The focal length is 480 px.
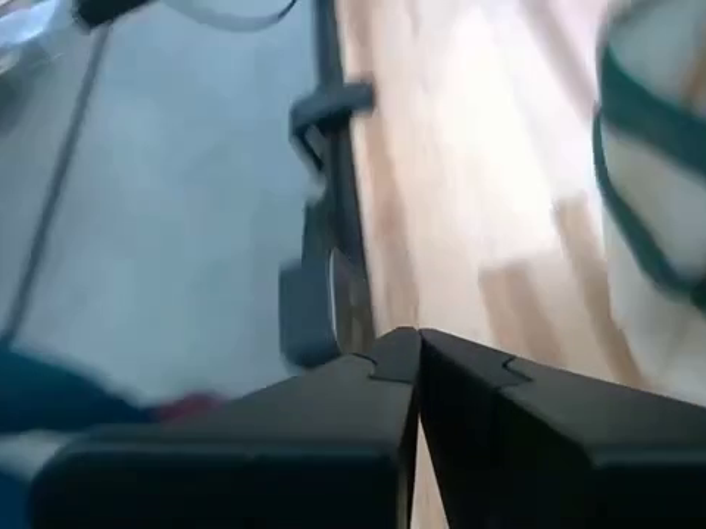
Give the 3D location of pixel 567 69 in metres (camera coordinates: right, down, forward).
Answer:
(0.119, -0.108, 0.259)

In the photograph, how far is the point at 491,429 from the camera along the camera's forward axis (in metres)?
0.064

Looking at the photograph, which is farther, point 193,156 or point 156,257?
point 193,156

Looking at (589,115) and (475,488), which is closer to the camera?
(475,488)

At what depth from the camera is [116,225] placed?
5.731ft

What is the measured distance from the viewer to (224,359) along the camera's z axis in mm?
1294

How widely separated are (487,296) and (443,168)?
0.264 feet

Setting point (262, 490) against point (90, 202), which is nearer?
point (262, 490)

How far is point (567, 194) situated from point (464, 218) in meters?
0.050

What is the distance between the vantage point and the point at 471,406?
0.233 ft

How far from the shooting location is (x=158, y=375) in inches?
53.73

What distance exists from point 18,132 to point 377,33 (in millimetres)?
2636

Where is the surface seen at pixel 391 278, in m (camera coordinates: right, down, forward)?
(0.020, 0.007, 0.241)

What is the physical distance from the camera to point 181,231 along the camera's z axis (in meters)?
1.597

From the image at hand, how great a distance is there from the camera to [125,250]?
1664 millimetres

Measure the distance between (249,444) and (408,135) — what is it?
0.852ft

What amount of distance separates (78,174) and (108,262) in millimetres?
562

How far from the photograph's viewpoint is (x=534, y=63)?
0.269 m

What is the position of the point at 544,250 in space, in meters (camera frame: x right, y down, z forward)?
(0.089, -0.006, 0.217)

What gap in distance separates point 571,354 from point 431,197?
0.350ft

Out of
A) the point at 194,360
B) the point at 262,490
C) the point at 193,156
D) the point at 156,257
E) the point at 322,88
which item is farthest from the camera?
the point at 193,156

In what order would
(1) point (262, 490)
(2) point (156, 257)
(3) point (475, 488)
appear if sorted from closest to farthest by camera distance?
(1) point (262, 490)
(3) point (475, 488)
(2) point (156, 257)

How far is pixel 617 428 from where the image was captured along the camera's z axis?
0.160ft
